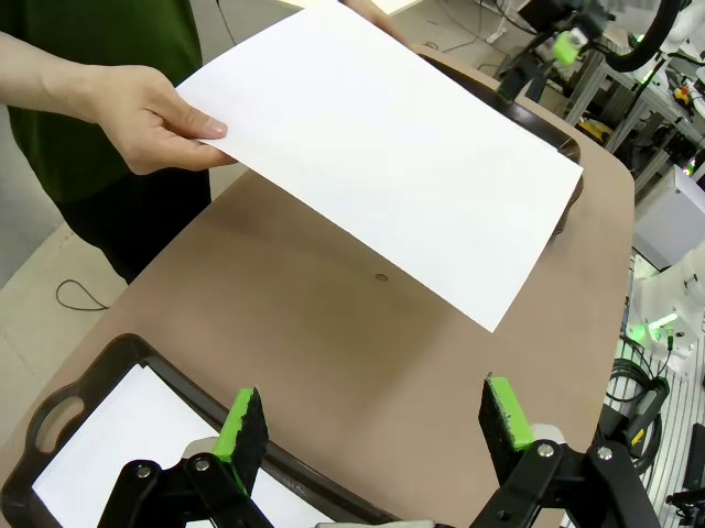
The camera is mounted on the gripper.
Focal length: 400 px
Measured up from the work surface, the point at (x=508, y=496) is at 13.1 in.
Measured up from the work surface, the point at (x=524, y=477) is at 13.0 in.
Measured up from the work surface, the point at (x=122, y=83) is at 9.6 in.
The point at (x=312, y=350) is 0.0 in above the work surface.
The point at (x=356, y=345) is 0.0 in above the work surface.
